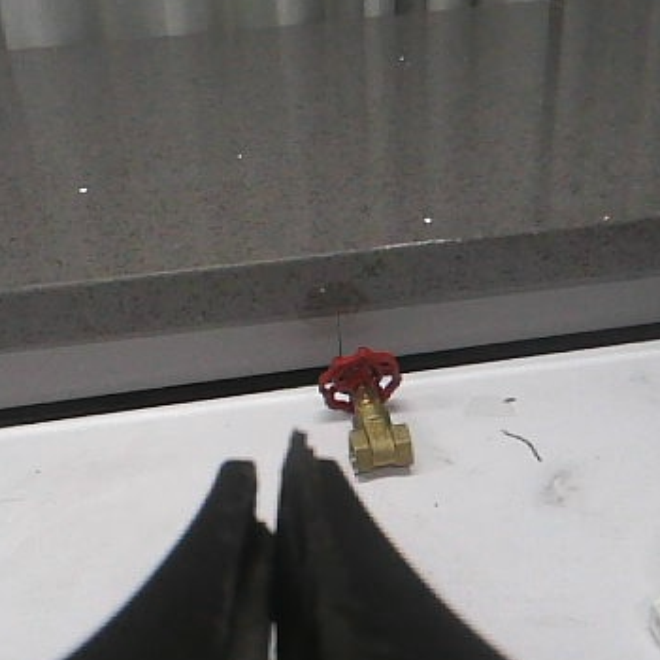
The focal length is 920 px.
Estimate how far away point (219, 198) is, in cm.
66.1
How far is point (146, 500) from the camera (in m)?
0.525
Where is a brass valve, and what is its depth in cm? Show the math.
Pixel: (361, 379)
Edge pixels: (354, 352), (374, 468)
Apparent span = √((374 − 354)² + (468 − 352)²) = 118 px
True span ≈ 7.2 cm
Distance = focal length × true span / apparent span = 920 × 7.2 / 118 = 56.1 cm
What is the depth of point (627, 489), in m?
0.506
